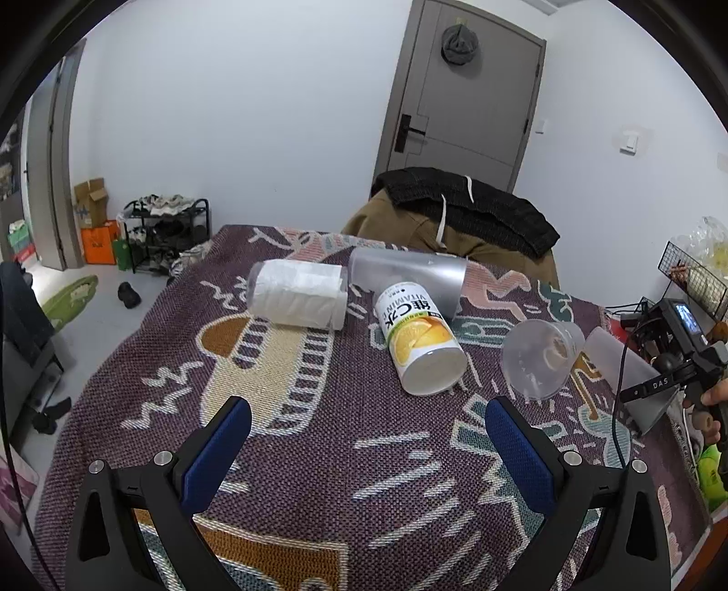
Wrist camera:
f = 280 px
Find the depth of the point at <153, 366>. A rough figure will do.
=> 8 inches.
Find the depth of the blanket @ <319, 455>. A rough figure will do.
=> 7 inches.
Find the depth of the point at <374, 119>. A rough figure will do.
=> 50 inches.
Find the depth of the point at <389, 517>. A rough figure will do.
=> 6 inches.
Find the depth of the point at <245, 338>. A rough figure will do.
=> 11 inches.
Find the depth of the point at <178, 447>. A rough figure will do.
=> 6 inches.
